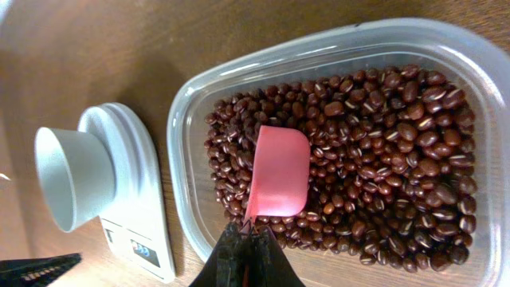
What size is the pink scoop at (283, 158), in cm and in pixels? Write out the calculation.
Physical size ≈ 4.1 cm
Edges: (274, 215), (288, 128)
Size in the image = √((288 - 274)² + (215 - 128)²) = 88 px
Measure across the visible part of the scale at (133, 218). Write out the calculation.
Physical size ≈ 21.7 cm
Edges: (107, 103), (149, 272)
Size in the image = √((149 - 107)² + (272 - 103)²) = 174 px
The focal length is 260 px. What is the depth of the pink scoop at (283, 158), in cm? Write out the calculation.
Depth = focal length × physical size / size in the image = 260 × 4.1 / 88 = 12.1 cm
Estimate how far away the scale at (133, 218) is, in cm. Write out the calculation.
Depth = focal length × physical size / size in the image = 260 × 21.7 / 174 = 32.4 cm
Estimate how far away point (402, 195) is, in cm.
11.9
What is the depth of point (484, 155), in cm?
9.3
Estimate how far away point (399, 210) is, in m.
0.120
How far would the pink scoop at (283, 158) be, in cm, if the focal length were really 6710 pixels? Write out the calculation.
Depth = focal length × physical size / size in the image = 6710 × 4.1 / 88 = 312.6 cm
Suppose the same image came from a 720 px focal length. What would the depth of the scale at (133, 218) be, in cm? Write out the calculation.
Depth = focal length × physical size / size in the image = 720 × 21.7 / 174 = 89.8 cm
